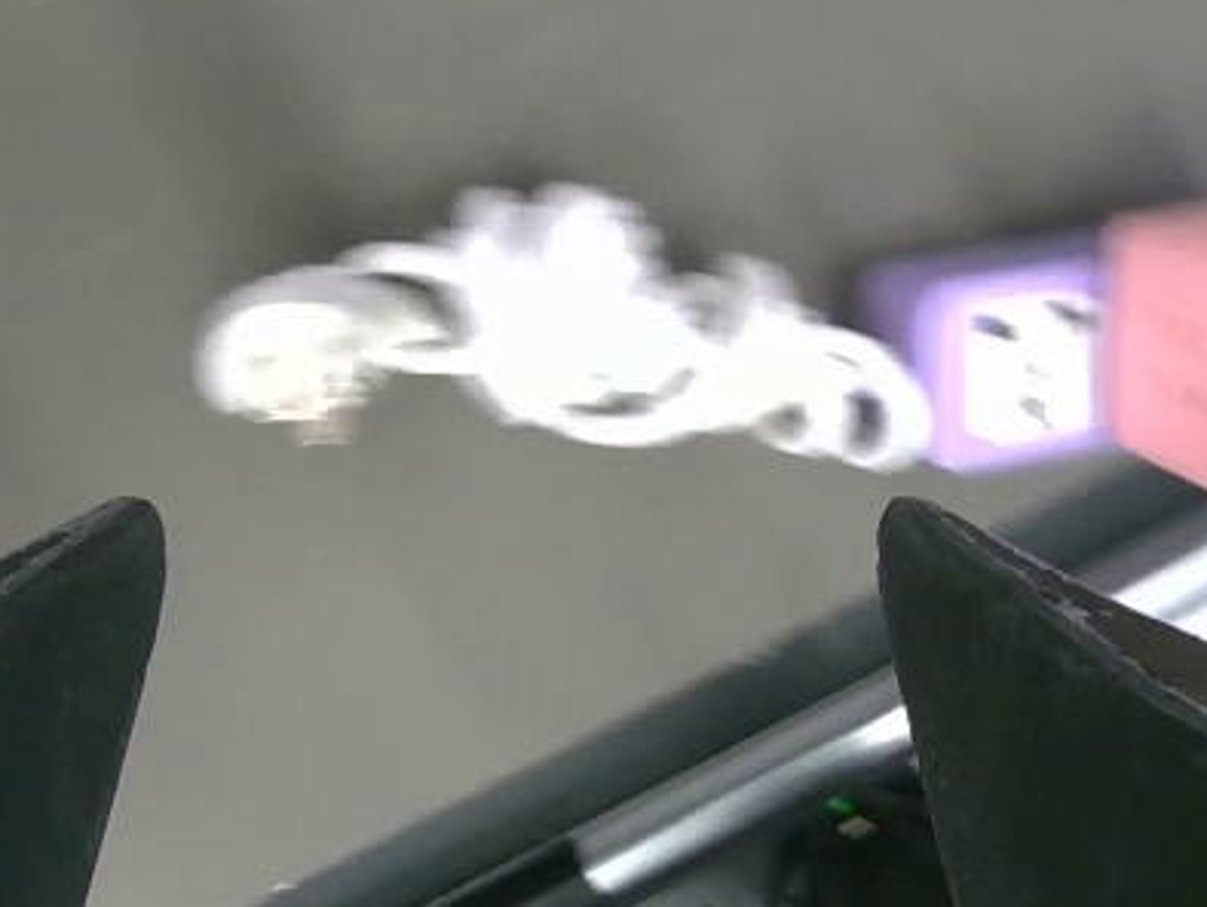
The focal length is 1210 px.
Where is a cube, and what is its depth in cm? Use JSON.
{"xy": [994, 320], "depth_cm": 29.8}
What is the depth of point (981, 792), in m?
0.11
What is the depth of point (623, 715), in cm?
34.8
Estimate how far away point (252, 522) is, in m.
0.32
